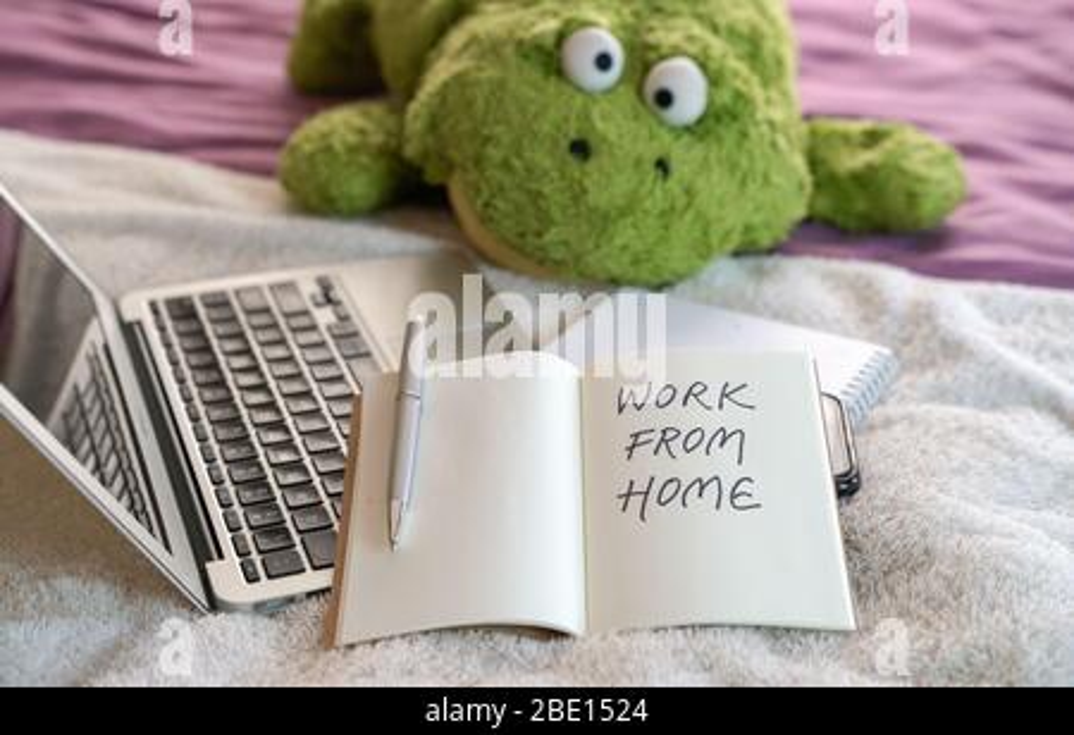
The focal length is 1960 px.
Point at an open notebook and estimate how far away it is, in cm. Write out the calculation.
Pixel: (597, 502)
Opposite edges: (344, 526), (831, 483)
Span in pixels = √((831 − 344)² + (526 − 483)²) = 489 px
Real span ≈ 26.5 cm
Distance from the camera = focal length × real span / span in pixels = 1960 × 26.5 / 489 = 106.2 cm
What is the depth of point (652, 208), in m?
1.251
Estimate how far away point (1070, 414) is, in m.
1.195
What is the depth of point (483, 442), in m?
1.082
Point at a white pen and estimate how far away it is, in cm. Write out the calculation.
Pixel: (406, 428)
Opposite edges: (392, 550), (418, 320)
Span in pixels = √((418 − 392)² + (550 − 320)²) = 231 px
Real span ≈ 12.8 cm
Distance from the camera = focal length × real span / span in pixels = 1960 × 12.8 / 231 = 108.6 cm
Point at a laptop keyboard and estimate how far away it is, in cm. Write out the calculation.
Pixel: (270, 414)
Opposite edges: (251, 287), (292, 576)
Span in pixels = √((292 − 251)² + (576 − 287)²) = 292 px
Real span ≈ 17.9 cm
Distance from the camera = focal length × real span / span in pixels = 1960 × 17.9 / 292 = 120.2 cm
